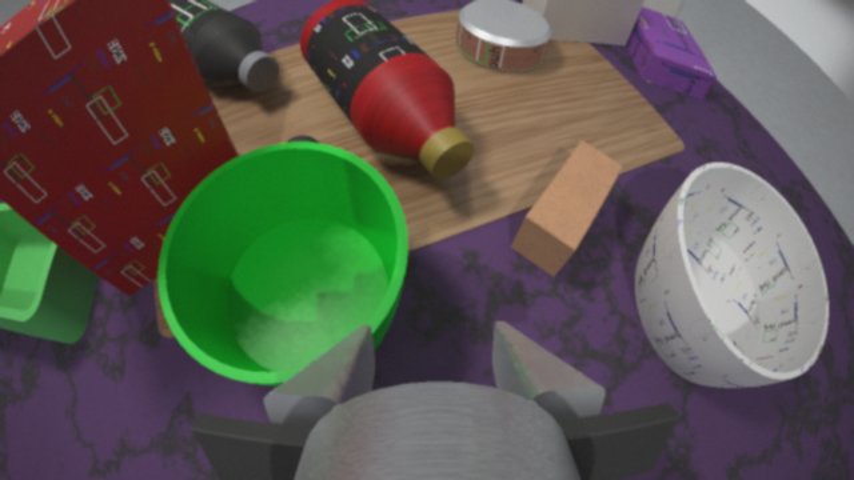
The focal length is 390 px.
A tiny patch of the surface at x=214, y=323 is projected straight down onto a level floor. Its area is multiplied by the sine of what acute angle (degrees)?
8
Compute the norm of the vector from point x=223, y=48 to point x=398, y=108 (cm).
17
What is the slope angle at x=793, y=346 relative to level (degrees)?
84
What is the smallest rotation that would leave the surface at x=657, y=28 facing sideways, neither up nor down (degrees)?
90
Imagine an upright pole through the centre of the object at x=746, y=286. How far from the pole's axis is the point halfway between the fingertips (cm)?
20
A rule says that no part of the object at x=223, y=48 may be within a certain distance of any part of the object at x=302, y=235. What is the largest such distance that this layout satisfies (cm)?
11
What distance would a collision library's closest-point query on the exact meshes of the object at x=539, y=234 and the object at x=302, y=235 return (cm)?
7
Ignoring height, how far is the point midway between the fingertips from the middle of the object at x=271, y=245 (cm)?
8
